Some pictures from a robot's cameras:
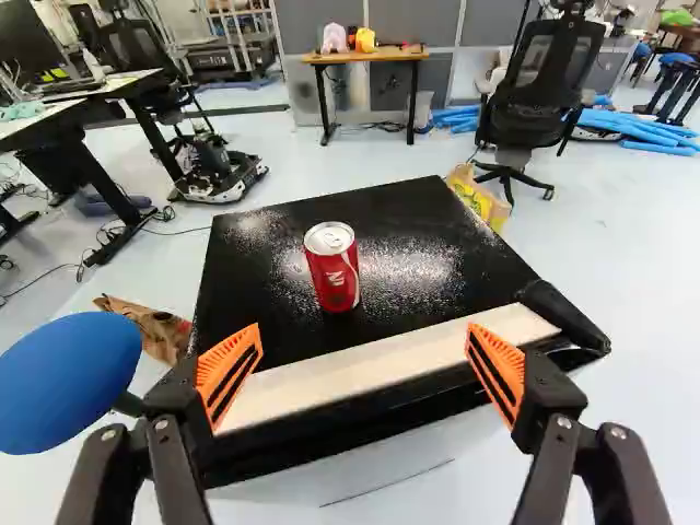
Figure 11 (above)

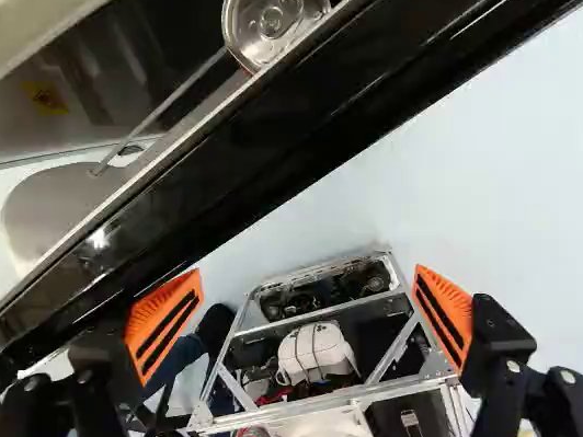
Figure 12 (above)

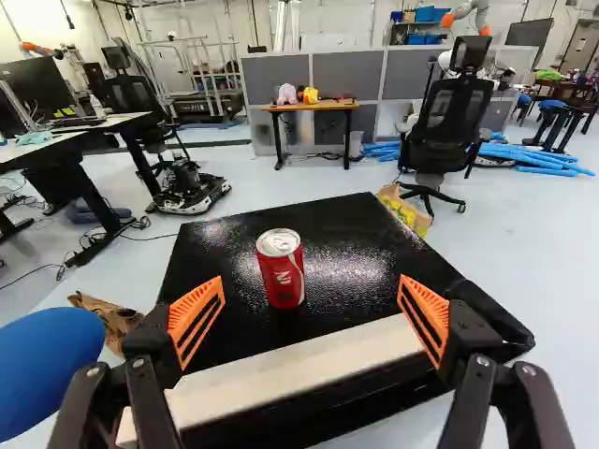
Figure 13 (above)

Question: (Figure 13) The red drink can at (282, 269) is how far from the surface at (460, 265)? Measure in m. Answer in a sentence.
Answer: The segment joining the surface at (460, 265) and the red drink can at (282, 269) has a length of 1.56 m.

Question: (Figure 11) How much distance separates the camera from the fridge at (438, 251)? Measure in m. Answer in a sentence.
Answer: The camera's distance to the fridge at (438, 251) comes out to 0.40 m.

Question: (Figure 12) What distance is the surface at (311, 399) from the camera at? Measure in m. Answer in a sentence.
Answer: The surface at (311, 399) is at a depth of 0.51 m.

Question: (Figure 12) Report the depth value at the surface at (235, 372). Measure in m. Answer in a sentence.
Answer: The surface at (235, 372) is at a depth of 0.75 m.

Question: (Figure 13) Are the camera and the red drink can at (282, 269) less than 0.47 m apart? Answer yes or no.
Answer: Yes.

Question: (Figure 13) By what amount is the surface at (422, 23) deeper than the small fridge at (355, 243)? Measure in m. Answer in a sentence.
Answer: From the viewpoint, the surface at (422, 23) is farther than the small fridge at (355, 243) by approximately 5.01 m.

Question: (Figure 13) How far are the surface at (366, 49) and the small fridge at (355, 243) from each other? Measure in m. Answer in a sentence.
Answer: Taking depth into account, the surface at (366, 49) and the small fridge at (355, 243) are 2.93 m apart.

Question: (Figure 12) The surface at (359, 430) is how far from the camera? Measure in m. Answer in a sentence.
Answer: The surface at (359, 430) sits 0.49 m from the camera.

